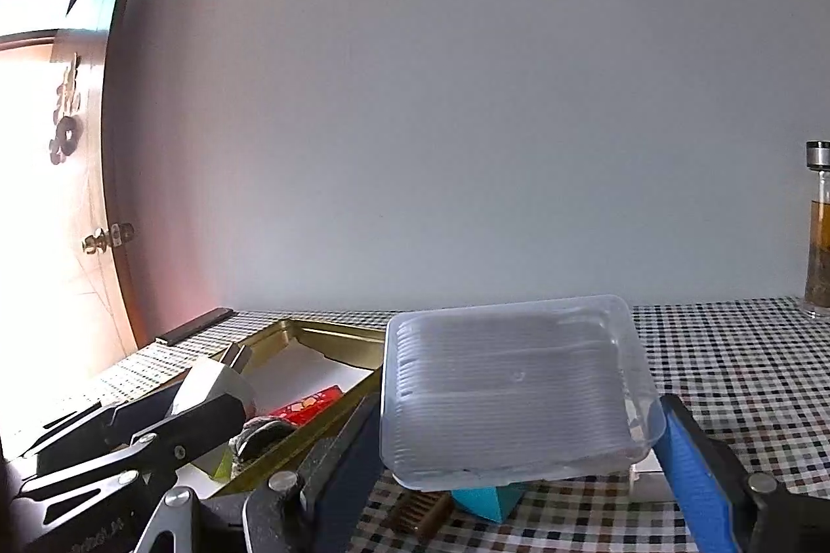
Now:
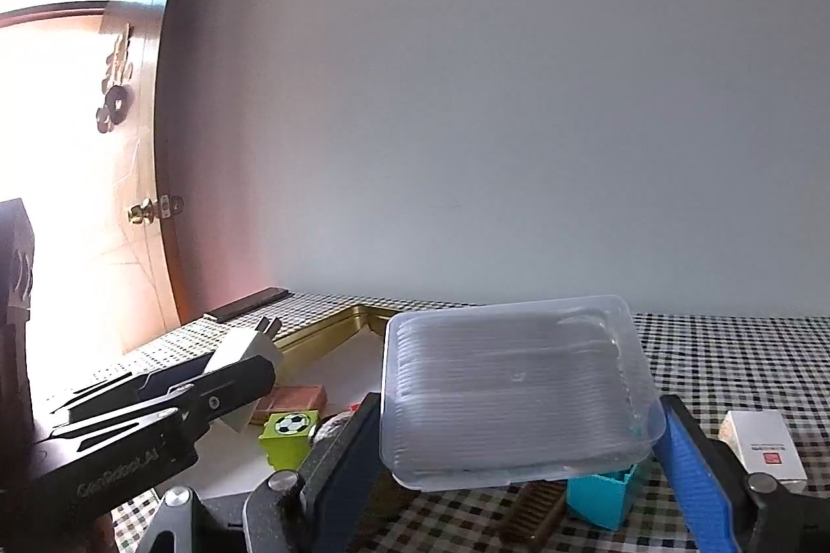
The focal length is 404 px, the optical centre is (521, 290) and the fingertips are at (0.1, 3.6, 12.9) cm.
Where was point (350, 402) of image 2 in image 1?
[277, 411]
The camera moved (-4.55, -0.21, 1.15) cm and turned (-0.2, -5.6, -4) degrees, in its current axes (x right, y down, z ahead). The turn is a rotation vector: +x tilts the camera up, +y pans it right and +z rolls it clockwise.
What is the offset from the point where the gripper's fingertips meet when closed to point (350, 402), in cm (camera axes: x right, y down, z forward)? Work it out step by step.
Match in image 1: (277, 411)
Lens distortion: too large to triangulate
Estimated depth ~ 28.2 cm
Right of the camera ~ -13.2 cm
Down from the camera ~ 8.6 cm
Offset = (right, down, depth) - fingertips = (-13.2, 8.6, 28.2) - (0.1, 3.6, 12.9) = (-13.3, 5.0, 15.3) cm
Would the fingertips close on that exact spot? no
